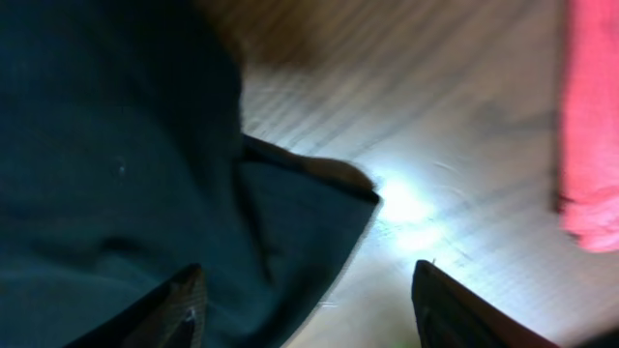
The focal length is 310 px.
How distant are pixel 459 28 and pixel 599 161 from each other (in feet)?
0.310

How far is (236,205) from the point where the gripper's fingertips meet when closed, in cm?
6.6

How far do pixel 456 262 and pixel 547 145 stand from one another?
76 millimetres

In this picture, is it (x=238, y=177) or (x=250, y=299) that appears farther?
(x=250, y=299)

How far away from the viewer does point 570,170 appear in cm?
14.7

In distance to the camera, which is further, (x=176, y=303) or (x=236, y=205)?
(x=236, y=205)

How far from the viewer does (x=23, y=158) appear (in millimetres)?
133

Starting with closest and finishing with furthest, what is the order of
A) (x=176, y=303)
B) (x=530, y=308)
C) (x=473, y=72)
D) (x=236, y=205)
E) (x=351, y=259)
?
(x=176, y=303)
(x=473, y=72)
(x=236, y=205)
(x=351, y=259)
(x=530, y=308)

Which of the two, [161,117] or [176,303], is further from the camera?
[161,117]

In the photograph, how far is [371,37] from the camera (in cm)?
12.0

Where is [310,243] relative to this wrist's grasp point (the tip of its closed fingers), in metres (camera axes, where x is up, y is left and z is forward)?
(-0.002, -0.002, 0.067)

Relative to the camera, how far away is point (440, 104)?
134mm

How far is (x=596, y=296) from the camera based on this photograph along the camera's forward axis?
0.195 metres

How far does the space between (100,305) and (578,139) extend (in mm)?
257

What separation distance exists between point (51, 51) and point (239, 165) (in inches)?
3.20

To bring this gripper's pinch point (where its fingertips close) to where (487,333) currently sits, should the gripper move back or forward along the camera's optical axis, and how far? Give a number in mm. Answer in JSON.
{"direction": "back", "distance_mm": 37}

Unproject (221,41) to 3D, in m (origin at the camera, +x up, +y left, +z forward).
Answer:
(0.050, 0.032, 0.118)

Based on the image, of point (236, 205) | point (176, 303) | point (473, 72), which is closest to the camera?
point (176, 303)

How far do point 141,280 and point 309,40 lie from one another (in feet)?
0.487

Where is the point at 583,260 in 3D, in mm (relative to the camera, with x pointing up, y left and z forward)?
(-51, -161, 181)

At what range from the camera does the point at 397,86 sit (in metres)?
0.129

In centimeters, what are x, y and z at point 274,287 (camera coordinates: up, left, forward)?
(-6.4, 1.8, 17.5)

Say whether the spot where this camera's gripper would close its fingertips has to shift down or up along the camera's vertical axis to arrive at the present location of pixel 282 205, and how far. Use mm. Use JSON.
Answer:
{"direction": "up", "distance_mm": 19}

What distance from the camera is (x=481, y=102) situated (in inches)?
5.29

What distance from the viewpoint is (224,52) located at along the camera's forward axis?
119 millimetres

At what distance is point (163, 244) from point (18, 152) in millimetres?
72

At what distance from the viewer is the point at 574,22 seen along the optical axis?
119 mm
